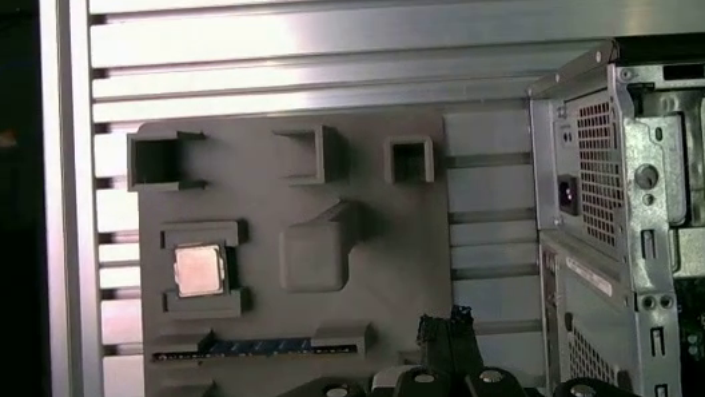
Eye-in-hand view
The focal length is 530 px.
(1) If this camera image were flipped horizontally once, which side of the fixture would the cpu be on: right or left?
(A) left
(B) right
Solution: (B)
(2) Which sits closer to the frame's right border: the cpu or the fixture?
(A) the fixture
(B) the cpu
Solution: (A)
